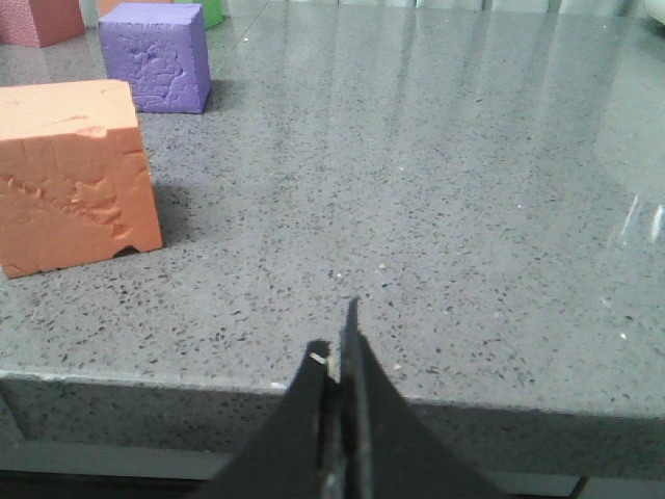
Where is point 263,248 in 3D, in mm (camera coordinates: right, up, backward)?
(-30, -5, -234)

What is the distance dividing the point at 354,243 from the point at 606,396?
116mm

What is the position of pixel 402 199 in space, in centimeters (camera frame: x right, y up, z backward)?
(3.9, 2.1, -27.5)

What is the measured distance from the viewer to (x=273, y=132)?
1.118ft

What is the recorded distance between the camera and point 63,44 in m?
0.487

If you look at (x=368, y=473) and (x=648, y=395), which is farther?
(x=648, y=395)

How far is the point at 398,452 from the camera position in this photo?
71mm

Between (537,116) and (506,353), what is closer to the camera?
(506,353)

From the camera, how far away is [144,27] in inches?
12.84

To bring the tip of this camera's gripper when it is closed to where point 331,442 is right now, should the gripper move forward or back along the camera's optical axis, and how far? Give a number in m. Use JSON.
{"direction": "back", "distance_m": 0.030}

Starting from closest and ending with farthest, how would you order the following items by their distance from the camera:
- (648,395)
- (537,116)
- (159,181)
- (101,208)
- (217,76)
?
(648,395)
(101,208)
(159,181)
(537,116)
(217,76)

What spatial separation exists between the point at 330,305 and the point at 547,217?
0.131 metres

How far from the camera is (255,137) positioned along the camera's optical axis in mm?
332

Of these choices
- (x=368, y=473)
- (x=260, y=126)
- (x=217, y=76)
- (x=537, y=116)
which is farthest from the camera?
(x=217, y=76)

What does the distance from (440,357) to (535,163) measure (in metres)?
0.179

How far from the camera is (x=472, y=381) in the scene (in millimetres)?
177

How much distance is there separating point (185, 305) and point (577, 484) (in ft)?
0.526

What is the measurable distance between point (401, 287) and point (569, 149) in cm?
18.9

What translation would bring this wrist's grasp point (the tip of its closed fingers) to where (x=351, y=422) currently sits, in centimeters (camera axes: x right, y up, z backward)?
(0.1, 0.1, 3.0)

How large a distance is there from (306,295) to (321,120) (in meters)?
0.185

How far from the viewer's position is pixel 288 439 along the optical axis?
76 mm

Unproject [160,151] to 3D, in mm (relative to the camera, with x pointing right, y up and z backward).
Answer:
(-103, 52, -312)

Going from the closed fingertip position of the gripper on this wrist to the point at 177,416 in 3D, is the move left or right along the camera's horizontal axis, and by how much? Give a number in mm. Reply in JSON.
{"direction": "left", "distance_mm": 56}

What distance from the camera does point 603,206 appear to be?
275 mm

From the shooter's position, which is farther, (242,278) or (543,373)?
(242,278)

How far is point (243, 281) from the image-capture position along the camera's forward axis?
0.216m

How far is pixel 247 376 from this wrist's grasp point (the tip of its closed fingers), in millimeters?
68
